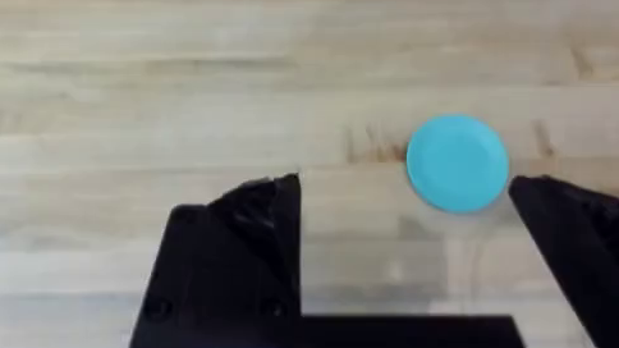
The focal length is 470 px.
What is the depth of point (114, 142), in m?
0.547
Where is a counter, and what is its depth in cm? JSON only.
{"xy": [87, 173], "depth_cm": 53.9}
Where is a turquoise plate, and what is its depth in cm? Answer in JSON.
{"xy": [457, 163], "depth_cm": 53.1}
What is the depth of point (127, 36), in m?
0.581
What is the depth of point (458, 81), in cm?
56.0
